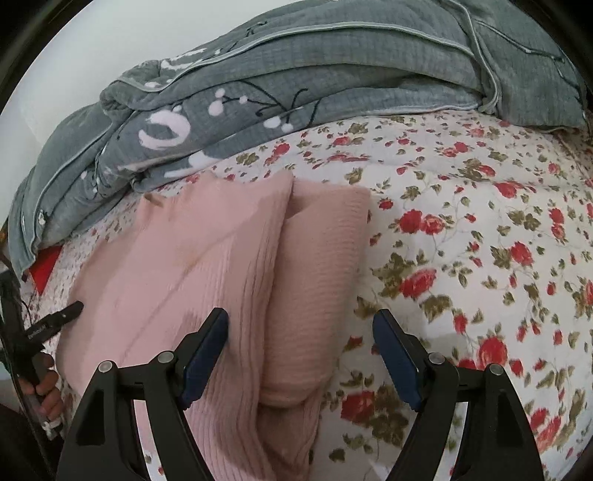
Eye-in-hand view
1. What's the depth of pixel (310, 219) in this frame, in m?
Close to 0.131 meters.
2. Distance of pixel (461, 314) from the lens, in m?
Its depth is about 0.095 meters.
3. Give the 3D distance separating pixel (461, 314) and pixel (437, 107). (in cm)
About 25.9 centimeters, straight-line.
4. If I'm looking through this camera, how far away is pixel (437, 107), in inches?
8.2 inches or so.
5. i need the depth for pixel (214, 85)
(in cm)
The camera is 22.3 centimeters from pixel (214, 85).
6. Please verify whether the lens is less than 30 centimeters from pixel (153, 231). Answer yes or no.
Yes.
